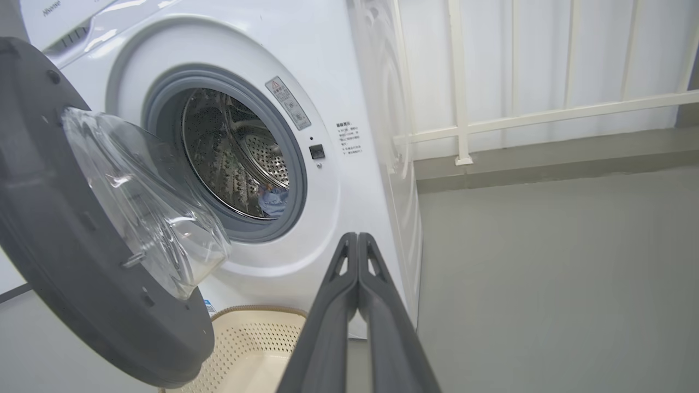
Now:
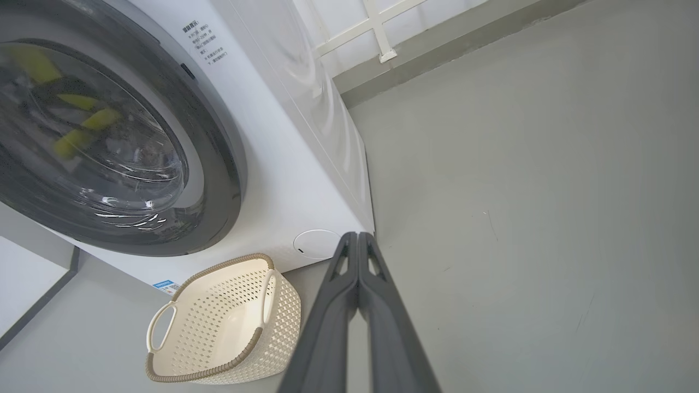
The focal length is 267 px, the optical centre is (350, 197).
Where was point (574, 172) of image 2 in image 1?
[641, 347]
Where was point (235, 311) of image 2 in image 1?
[253, 354]
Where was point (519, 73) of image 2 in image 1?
[593, 219]
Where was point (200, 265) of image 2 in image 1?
[243, 298]
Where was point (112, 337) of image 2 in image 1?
hidden
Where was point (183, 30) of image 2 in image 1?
[336, 125]
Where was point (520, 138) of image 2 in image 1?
[587, 289]
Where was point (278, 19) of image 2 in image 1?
[396, 123]
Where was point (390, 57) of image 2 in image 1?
[466, 162]
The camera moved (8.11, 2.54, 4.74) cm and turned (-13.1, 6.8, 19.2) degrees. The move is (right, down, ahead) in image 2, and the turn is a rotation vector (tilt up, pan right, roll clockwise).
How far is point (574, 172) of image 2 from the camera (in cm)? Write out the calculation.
Match in image 1: (641, 347)
Lens distortion: too large to triangulate
Depth by eye ≈ 46.9 cm
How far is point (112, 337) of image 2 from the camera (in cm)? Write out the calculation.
Match in image 1: hidden, so can't triangulate
Depth by eye ≈ 81.6 cm
